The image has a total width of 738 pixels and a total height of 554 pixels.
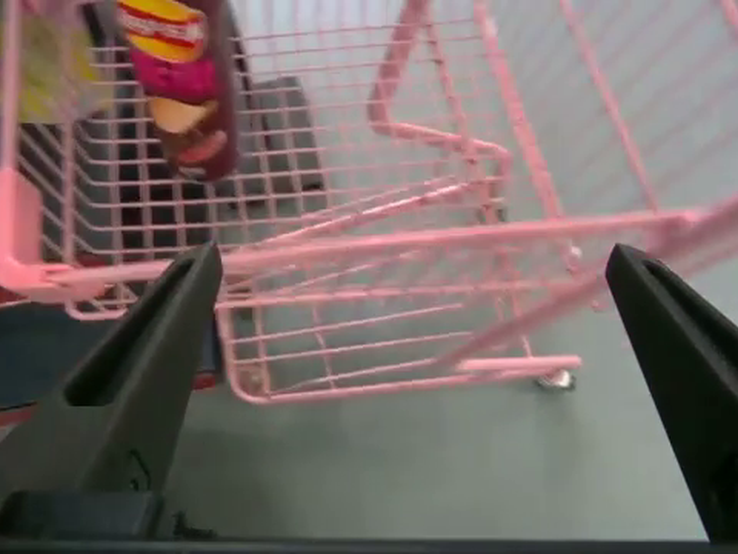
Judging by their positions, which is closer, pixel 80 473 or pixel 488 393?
pixel 80 473

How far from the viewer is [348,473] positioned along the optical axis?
3.125 ft

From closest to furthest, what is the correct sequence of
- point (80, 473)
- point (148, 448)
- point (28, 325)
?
1. point (80, 473)
2. point (148, 448)
3. point (28, 325)

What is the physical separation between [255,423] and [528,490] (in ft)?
1.745

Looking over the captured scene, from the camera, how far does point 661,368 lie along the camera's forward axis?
0.097 meters

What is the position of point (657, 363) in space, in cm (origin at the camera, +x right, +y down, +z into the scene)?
(5.7, 1.7, 9.9)

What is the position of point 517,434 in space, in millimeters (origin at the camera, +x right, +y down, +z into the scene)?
(290, 309, 982)

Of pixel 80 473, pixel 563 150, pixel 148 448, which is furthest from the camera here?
pixel 563 150

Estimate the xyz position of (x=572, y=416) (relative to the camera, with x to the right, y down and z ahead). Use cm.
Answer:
(40.4, 27.6, 99.4)

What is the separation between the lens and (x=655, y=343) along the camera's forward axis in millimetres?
99

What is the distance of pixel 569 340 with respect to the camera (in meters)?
1.037

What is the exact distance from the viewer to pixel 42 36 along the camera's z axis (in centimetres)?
48.0

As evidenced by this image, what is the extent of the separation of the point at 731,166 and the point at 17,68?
1.417m

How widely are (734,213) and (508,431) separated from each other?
0.821 m

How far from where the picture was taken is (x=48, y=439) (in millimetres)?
68

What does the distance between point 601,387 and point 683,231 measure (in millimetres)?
849

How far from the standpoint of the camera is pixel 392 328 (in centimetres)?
101.5

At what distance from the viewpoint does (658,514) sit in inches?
37.06

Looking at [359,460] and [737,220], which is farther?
[359,460]

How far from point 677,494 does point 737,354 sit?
3.569 ft

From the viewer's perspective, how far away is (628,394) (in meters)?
1.010

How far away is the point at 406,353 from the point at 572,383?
342 millimetres

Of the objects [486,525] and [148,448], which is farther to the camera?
[486,525]
